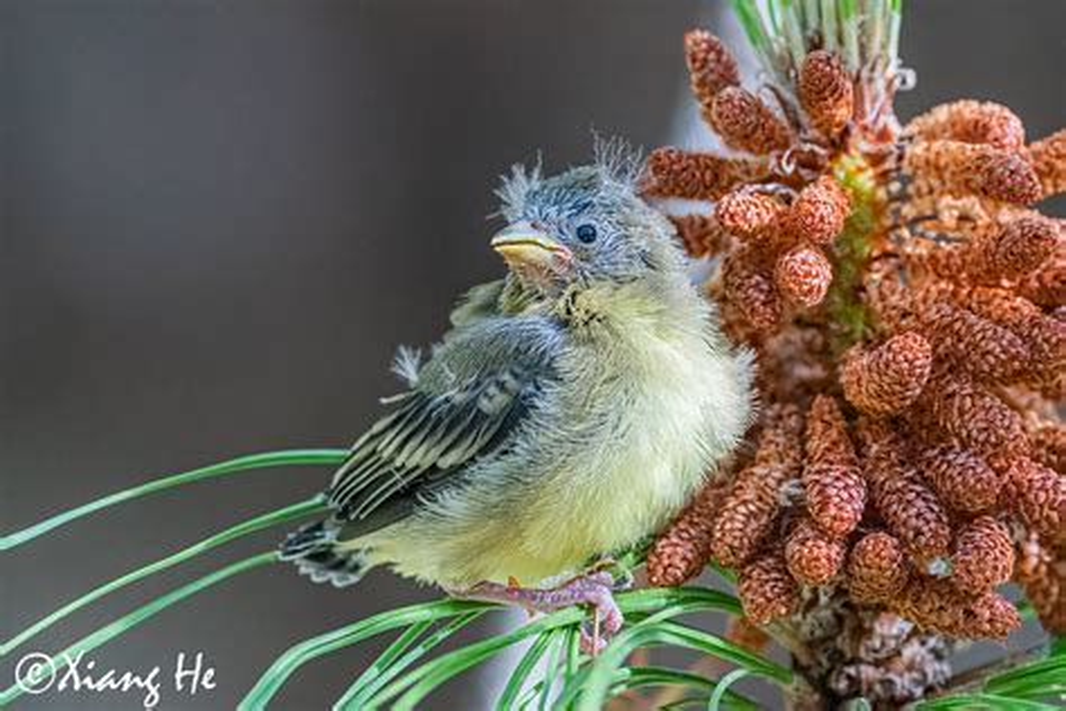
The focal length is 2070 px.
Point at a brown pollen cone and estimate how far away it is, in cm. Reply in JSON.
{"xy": [759, 489], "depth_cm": 26.3}
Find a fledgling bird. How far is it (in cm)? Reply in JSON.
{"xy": [543, 408], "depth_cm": 29.9}
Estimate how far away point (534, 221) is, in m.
0.31
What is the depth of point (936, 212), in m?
0.28
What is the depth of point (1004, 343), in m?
0.26
